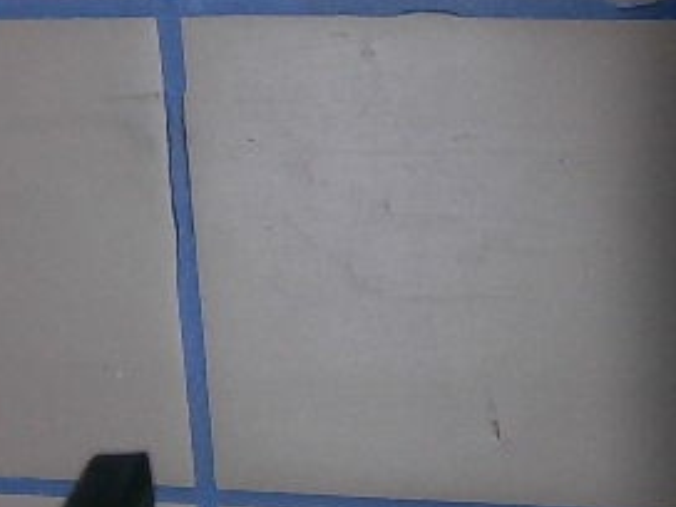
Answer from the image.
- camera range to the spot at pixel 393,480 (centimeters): 54.5
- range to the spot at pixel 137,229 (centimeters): 51.4
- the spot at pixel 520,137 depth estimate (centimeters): 46.8
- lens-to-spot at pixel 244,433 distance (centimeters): 54.7
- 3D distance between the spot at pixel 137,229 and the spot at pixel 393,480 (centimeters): 16.5
